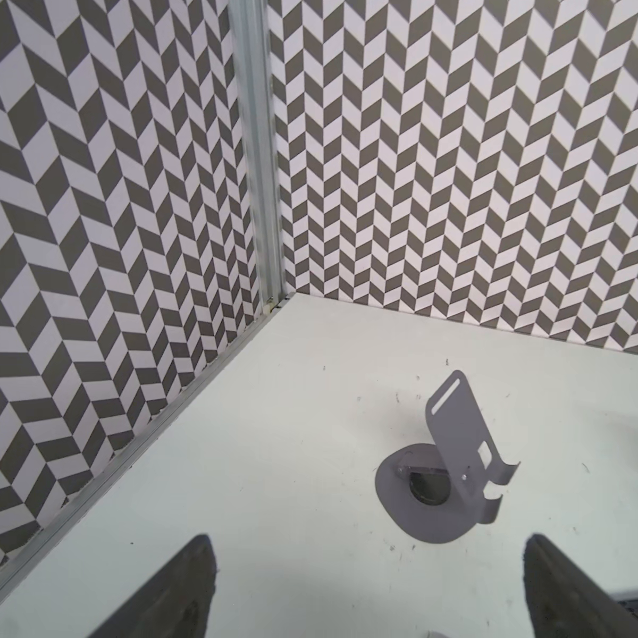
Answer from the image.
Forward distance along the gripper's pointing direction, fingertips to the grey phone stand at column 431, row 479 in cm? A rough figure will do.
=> 15
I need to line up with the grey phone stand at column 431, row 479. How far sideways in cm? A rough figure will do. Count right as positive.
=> 6
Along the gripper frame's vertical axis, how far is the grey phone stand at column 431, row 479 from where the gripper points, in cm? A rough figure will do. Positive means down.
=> 13
